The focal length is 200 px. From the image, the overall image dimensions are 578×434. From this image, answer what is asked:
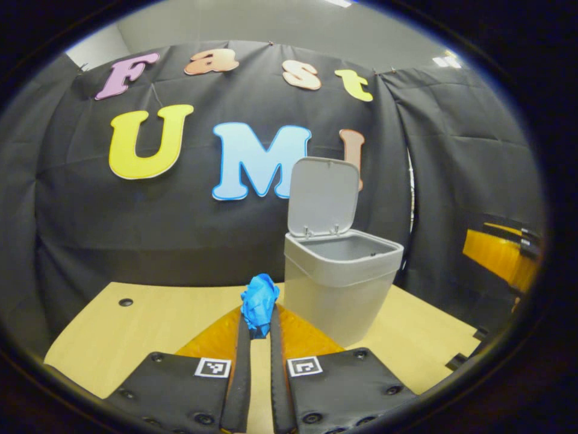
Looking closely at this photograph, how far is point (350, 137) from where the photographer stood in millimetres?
825

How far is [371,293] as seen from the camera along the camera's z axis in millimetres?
337

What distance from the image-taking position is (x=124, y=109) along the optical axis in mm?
451

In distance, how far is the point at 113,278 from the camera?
0.522 meters

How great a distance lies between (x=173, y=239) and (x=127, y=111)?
0.653m

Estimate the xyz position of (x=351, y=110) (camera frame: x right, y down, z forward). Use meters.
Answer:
(0.353, -0.626, 0.836)

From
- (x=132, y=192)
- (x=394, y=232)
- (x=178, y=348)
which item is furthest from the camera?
(x=394, y=232)

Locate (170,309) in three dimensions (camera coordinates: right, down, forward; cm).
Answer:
(-36.3, 33.5, 45.6)

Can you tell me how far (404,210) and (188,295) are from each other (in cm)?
116.3

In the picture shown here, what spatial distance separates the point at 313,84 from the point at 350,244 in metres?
0.864

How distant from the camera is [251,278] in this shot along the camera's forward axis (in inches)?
29.35

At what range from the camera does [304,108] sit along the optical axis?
743 mm

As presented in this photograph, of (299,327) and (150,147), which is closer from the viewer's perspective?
(299,327)

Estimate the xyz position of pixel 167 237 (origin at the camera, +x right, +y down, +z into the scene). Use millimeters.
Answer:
(-446, 87, 607)

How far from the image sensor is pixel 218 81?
59.0 cm

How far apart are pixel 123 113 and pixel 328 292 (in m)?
0.977

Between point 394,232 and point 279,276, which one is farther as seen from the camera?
point 394,232

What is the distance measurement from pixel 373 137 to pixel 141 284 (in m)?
1.388

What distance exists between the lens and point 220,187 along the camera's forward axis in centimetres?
65.0

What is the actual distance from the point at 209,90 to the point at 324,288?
870 millimetres

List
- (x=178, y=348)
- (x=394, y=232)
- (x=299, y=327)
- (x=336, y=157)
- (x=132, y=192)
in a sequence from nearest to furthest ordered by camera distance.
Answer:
(x=299, y=327) → (x=178, y=348) → (x=132, y=192) → (x=336, y=157) → (x=394, y=232)

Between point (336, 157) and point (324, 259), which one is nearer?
point (324, 259)

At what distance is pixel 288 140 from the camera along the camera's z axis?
72.0 cm
